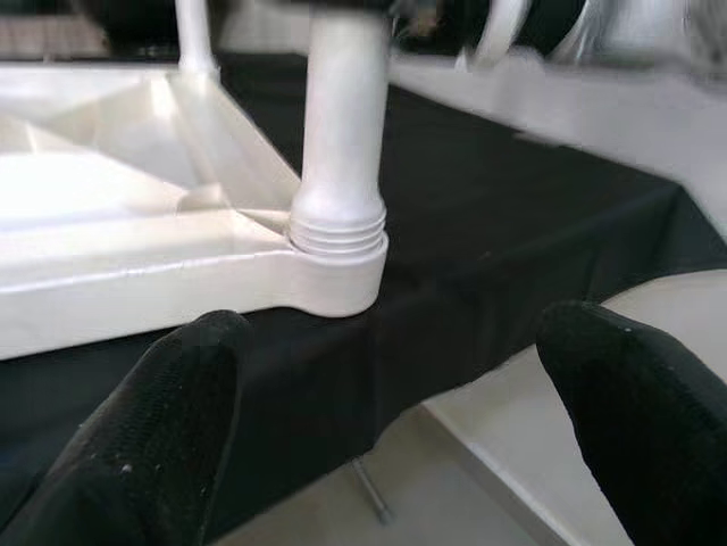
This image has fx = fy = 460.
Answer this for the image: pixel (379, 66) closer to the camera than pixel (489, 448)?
Yes.
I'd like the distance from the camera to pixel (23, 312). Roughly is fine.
Around 8 inches.
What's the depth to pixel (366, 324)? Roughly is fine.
It's about 11 inches away.
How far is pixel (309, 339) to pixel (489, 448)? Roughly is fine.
29 inches
